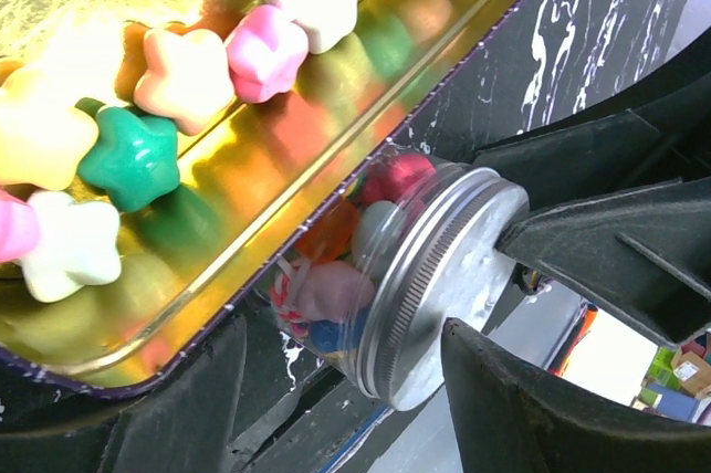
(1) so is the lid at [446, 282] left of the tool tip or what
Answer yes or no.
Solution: No.
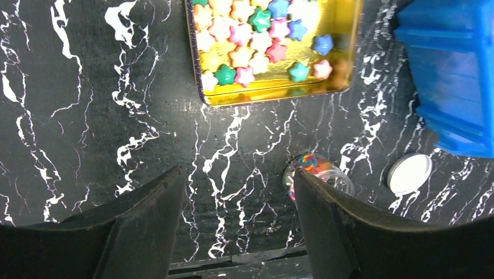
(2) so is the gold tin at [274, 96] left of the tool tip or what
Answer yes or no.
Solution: No.
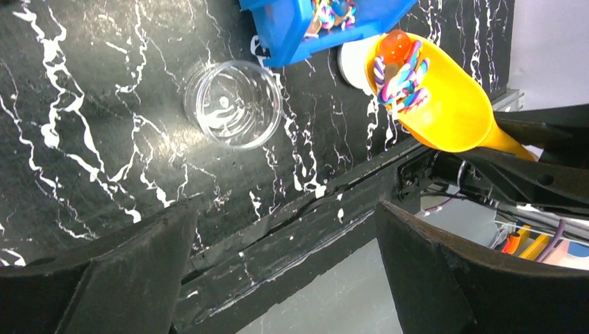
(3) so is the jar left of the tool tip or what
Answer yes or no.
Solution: Yes.
